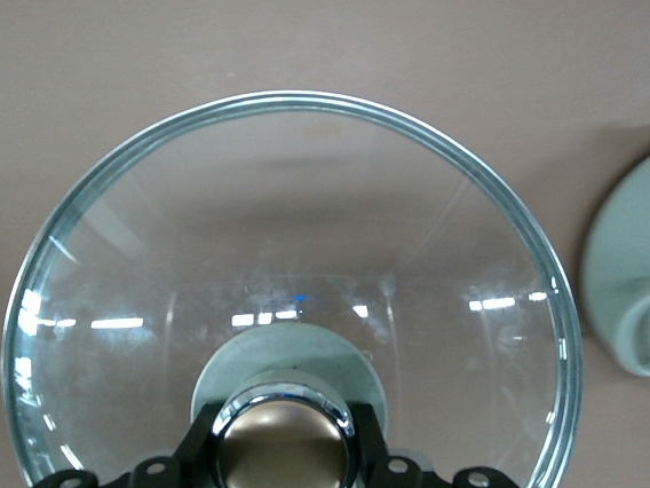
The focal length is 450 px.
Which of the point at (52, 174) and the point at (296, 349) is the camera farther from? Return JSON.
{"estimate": "point at (52, 174)"}

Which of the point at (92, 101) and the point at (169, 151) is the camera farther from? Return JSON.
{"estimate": "point at (92, 101)"}

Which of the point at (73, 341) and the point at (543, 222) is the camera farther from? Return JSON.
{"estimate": "point at (543, 222)"}

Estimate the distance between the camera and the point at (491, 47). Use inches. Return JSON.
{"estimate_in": 15.3}

